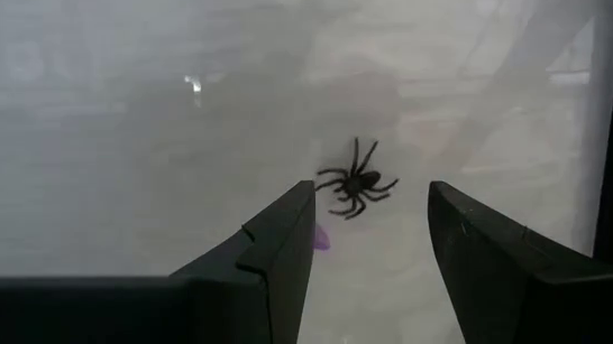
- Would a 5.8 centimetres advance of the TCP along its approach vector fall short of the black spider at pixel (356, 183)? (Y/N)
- N
